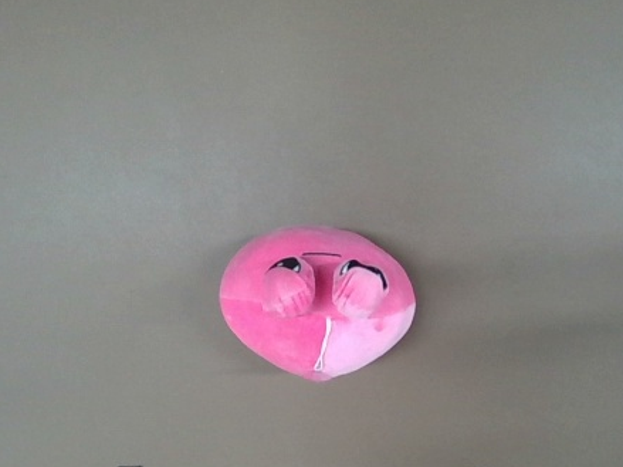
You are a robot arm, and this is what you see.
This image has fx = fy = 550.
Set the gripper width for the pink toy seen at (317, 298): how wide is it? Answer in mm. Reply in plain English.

I'd put it at 169 mm.

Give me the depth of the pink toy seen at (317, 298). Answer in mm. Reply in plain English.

The depth is 474 mm.

